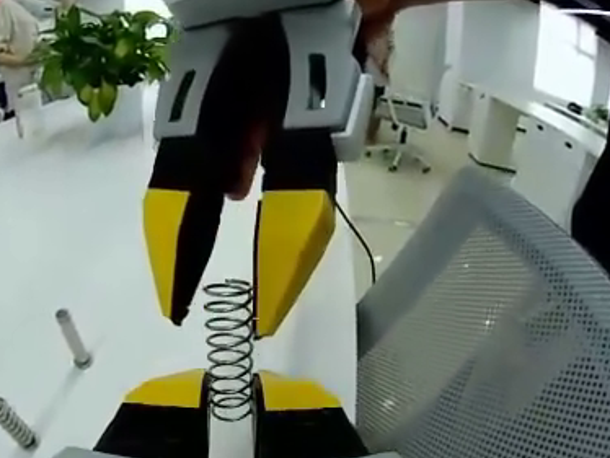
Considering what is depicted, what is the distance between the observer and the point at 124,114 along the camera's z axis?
0.68m

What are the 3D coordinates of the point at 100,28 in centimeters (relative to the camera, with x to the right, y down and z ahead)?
(-41.4, -42.9, 54.1)

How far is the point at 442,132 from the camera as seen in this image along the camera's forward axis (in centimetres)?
412.9

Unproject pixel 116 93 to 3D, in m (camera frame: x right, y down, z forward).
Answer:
(-0.402, -0.299, 0.629)

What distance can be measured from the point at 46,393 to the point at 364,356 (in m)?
0.28

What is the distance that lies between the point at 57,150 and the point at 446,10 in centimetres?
534.4

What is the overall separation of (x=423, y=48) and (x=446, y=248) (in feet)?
17.45

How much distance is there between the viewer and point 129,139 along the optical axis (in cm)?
69.2

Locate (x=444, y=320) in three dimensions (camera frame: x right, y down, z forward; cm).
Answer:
(11.3, 7.2, 25.3)

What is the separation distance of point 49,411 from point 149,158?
51.4cm

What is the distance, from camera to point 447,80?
4.22 meters

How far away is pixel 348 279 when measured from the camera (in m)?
0.36

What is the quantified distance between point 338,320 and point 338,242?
0.13 metres

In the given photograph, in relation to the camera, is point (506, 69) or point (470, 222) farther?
point (506, 69)

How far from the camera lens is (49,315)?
254 mm

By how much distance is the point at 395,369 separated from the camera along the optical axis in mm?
271

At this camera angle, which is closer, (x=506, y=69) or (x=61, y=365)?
(x=61, y=365)

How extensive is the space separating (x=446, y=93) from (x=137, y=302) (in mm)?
4944

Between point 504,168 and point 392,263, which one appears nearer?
point 392,263

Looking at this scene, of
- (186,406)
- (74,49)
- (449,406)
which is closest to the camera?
(186,406)

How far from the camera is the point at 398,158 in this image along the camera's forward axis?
2.84 m

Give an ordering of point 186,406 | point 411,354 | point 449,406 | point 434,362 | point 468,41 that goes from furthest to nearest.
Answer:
1. point 468,41
2. point 411,354
3. point 434,362
4. point 449,406
5. point 186,406

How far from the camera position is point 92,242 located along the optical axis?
36.1 centimetres
